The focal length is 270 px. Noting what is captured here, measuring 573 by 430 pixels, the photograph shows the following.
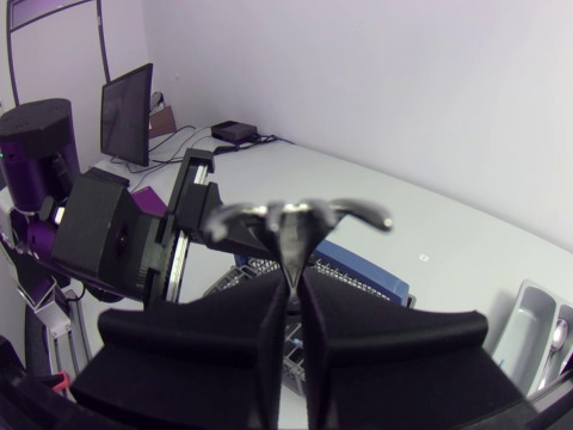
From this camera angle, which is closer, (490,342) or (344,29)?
(490,342)

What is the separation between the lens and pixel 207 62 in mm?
1316

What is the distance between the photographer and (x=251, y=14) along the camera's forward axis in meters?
0.892

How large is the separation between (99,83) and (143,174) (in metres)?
1.790

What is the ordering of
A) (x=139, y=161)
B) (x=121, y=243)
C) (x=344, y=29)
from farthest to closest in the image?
(x=139, y=161), (x=344, y=29), (x=121, y=243)

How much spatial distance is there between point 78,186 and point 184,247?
0.264 feet

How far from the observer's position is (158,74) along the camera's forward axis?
205.7cm

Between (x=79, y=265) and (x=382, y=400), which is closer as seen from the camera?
(x=382, y=400)

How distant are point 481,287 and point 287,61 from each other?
0.932 meters

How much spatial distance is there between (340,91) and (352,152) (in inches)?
8.16

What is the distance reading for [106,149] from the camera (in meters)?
1.156

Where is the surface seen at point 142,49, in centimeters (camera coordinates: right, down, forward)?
(-142.1, -157.6, 200.3)

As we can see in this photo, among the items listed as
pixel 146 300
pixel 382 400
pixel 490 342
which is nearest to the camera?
pixel 382 400

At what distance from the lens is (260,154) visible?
1.016 meters

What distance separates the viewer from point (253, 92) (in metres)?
1.129

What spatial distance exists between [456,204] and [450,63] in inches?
14.35

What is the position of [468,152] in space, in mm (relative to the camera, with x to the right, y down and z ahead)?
(461, -154, 563)

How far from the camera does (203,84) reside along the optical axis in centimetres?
145.6

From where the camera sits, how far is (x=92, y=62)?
5.604 feet

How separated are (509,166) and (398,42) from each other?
16.78 inches

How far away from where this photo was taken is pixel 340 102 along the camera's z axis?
806mm

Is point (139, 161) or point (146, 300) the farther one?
point (139, 161)

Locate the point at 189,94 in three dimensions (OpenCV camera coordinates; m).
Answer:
(-0.688, -0.828, 1.679)
